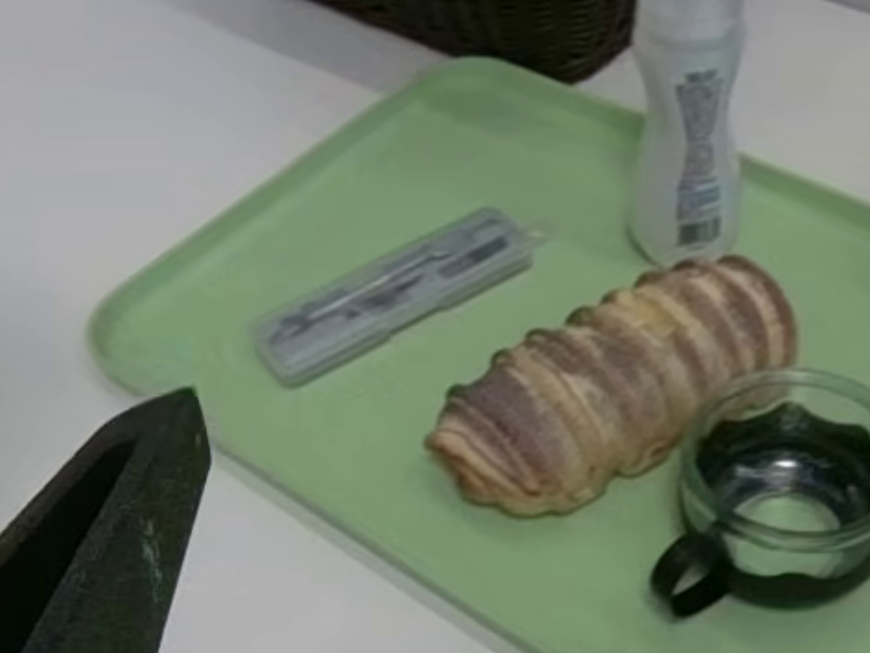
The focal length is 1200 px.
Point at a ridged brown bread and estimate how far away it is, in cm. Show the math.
Position in the image: (574, 412)
Endpoints: (453, 477), (780, 292)
Size in the image = sqrt((780 - 453)**2 + (477 - 292)**2) = 376 px
Physical size ~ 14.5 cm
Depth = focal length * physical size / size in the image = 1200 * 14.5 / 376 = 46.3 cm
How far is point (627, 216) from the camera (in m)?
0.551
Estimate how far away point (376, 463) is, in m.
0.467
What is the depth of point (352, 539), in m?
0.447
